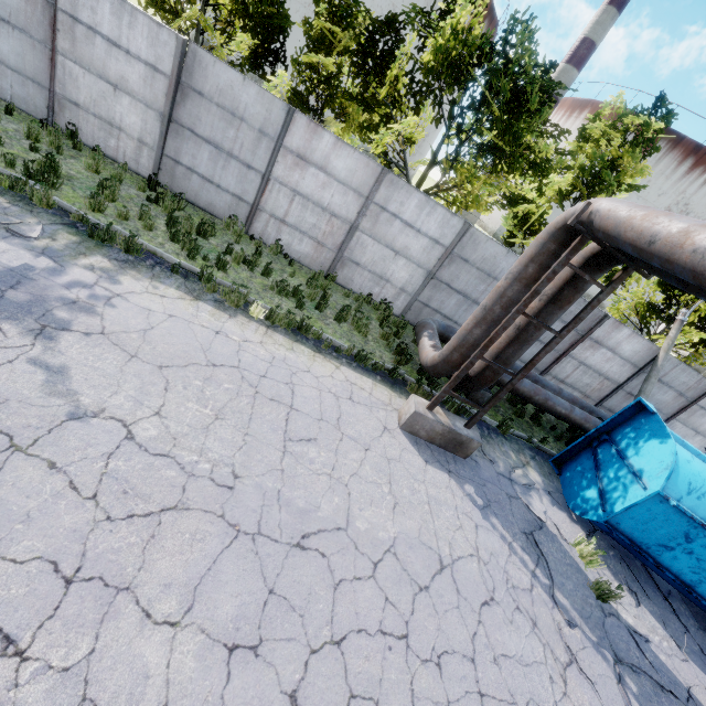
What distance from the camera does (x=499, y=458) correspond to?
860 centimetres

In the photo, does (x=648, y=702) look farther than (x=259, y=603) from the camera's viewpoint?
Yes

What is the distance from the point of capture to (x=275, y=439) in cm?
561

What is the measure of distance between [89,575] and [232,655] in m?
1.55

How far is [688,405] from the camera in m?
13.6

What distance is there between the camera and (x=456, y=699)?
4.09 m

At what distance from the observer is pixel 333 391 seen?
7344 millimetres

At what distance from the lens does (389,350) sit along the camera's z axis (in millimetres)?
10133

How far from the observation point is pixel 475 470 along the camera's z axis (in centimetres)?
779

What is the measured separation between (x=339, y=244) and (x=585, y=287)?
701 cm

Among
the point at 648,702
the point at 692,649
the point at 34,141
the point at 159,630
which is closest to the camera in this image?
the point at 159,630

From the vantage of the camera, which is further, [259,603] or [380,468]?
[380,468]

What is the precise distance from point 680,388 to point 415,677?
49.3 ft

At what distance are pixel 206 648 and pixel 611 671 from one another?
622 centimetres

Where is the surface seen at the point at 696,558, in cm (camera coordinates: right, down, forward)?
(682, 408, 700)

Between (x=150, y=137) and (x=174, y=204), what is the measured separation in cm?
218

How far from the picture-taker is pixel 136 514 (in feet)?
12.7

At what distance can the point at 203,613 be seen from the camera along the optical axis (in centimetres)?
352

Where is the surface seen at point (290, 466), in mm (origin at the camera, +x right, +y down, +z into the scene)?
(-950, 1724, 5383)

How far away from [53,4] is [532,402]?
15.9 meters

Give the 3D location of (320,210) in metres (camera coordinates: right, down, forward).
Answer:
(-0.98, -4.31, 10.66)

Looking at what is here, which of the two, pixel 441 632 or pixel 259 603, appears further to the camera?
pixel 441 632

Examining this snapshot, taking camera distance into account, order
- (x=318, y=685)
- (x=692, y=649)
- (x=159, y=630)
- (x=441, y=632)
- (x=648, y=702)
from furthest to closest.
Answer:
(x=692, y=649)
(x=648, y=702)
(x=441, y=632)
(x=318, y=685)
(x=159, y=630)
